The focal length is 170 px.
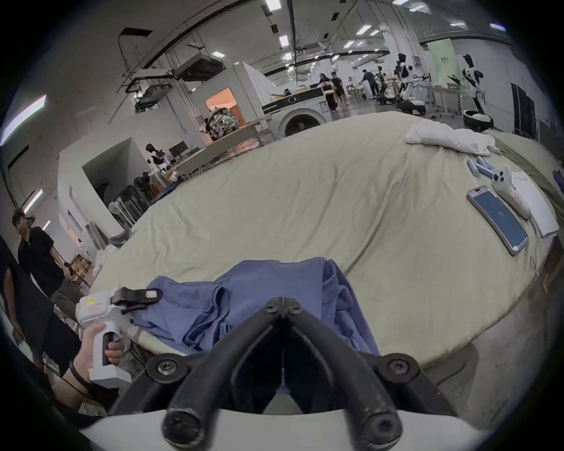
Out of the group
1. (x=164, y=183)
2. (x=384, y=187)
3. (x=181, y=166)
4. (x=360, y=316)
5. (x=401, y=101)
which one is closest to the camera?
(x=360, y=316)

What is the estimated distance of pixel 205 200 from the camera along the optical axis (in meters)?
0.615

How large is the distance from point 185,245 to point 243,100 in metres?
6.563

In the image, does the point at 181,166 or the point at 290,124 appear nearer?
the point at 181,166

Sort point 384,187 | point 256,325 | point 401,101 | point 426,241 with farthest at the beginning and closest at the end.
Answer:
point 401,101, point 384,187, point 426,241, point 256,325

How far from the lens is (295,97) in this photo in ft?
3.928

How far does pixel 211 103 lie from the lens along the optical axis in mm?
4966

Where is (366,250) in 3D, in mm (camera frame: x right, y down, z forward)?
(122, 36, 221)

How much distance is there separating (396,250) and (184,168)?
1.415 metres

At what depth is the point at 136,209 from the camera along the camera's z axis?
3.734 m

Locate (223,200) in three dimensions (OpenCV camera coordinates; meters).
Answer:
(-0.196, -0.086, 0.537)

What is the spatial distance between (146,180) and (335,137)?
5140 mm

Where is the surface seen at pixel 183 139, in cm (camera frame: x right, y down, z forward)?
(-373.1, -325.1, 507.9)

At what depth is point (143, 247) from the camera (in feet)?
1.790

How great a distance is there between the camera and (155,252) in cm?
46.8

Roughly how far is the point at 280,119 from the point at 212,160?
28.32 inches

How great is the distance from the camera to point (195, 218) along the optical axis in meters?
0.524

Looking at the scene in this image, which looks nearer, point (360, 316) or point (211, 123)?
point (360, 316)

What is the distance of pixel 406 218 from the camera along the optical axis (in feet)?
0.730

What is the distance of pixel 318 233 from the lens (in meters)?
0.282

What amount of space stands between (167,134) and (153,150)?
2289 mm

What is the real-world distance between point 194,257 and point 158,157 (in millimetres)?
4231

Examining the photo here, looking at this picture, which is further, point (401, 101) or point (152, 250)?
point (401, 101)
